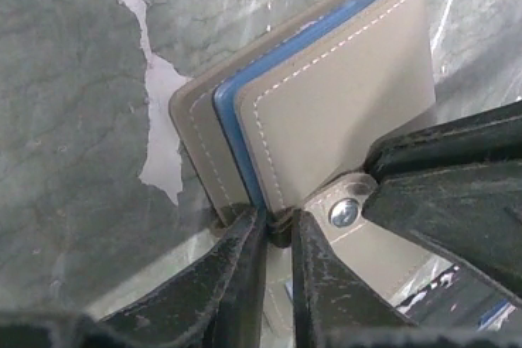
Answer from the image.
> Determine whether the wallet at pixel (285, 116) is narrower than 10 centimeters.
Yes
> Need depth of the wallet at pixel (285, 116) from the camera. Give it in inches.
Depth: 5.3 inches.
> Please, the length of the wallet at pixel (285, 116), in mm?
Roughly 74 millimeters at its longest.
